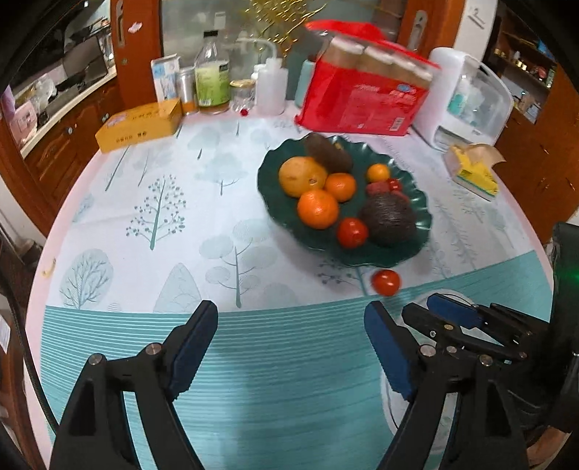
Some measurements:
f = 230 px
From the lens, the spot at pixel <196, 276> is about 8.1 inches away.
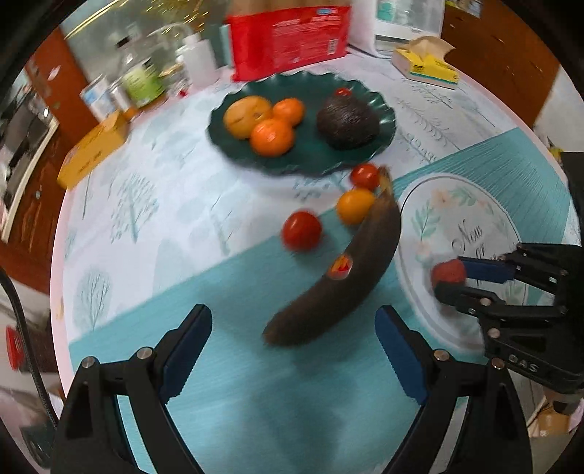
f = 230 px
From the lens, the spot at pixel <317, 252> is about 7.4 inches away.
